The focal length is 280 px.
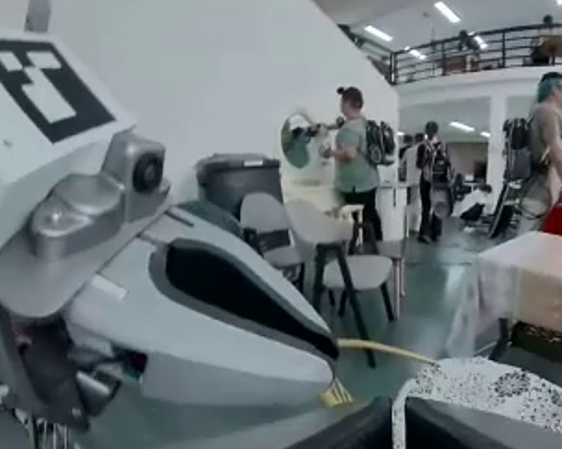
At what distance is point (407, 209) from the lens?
3492mm

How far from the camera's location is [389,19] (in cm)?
474.4

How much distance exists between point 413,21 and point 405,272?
16.907 feet

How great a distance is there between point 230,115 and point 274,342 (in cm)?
262.0

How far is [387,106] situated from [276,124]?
2053mm

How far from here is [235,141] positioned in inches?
101.19

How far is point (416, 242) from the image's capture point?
3280mm

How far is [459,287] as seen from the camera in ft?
6.326

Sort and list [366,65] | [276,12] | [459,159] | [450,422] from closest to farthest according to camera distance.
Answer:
[450,422], [276,12], [366,65], [459,159]

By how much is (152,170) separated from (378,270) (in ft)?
4.401

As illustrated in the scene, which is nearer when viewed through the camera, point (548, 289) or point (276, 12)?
point (548, 289)

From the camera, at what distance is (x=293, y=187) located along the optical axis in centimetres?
298.3

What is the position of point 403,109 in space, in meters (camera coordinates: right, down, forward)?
(2.385, -2.494, 5.309)

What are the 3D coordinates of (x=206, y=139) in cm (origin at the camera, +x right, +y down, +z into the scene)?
(-62.3, -68.1, 238.7)

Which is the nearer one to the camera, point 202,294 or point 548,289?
point 202,294

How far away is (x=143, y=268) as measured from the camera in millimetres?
111

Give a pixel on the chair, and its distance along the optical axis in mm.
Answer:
(514, 394), 380 mm

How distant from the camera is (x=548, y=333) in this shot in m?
0.640
